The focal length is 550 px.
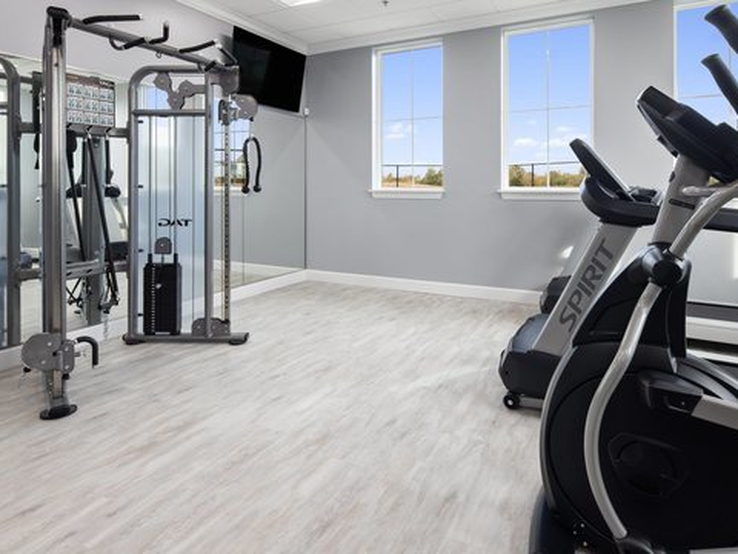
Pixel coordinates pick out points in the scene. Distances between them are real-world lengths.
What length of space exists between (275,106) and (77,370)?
3807 millimetres

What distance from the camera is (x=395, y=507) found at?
1.88 meters

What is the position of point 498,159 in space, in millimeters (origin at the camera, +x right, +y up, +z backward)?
(1315, 1191, -5578)

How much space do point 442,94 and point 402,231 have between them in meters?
1.53

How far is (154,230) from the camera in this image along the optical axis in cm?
393

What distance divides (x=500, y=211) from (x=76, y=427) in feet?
14.2

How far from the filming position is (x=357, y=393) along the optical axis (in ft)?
9.79

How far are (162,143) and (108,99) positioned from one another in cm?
45

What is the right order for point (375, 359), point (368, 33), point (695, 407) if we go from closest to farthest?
point (695, 407)
point (375, 359)
point (368, 33)

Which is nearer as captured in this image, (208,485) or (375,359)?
(208,485)

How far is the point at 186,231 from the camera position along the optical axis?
4.01 meters

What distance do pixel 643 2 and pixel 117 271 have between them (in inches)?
192

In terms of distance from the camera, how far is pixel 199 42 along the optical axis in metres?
5.08

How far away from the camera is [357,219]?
6.47 m

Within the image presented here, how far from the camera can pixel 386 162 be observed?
251 inches

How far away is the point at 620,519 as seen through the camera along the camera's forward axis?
1432 mm

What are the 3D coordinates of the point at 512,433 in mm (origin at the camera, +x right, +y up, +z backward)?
(649, -705, -2488)

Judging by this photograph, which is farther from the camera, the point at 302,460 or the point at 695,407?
the point at 302,460

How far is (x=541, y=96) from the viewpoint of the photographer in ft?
17.7

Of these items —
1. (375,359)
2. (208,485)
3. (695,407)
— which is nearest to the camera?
(695,407)

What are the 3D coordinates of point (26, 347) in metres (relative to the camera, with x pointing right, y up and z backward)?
(-1.66, -0.34, -2.65)

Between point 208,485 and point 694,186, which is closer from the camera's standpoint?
point 694,186

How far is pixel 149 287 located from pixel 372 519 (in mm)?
2752
